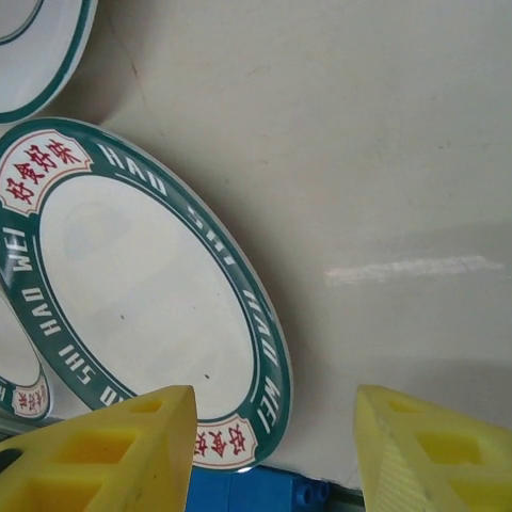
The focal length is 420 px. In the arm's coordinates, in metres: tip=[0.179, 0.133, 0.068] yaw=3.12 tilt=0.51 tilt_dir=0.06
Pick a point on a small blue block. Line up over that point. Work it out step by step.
Small blue block: pixel (252, 492)
Going straight down, the gripper lands at: (360, 284)
Offset right in the image ≈ -0.037 m
Offset up in the image ≈ -0.127 m
Image right, in the arm's axes = (cos(yaw), sin(yaw)) = (cos(3.12), sin(3.12)) = (-1.000, 0.022)
Image up, in the arm's axes = (-sin(yaw), cos(yaw)) = (-0.022, -1.000)
Move = offset right × image right + offset up × image up = -0.037 × (-1.000, 0.022) + (-0.127) × (-0.022, -1.000) = (0.040, 0.126) m
Target = tip + move = (0.179, 0.133) + (0.040, 0.126) = (0.219, 0.259) m
Distance to move = √(0.040² + 0.126²) = 0.132 m
Lined up to begin with (within 0.02 m)? 0.132 ≥ 0.02, so no
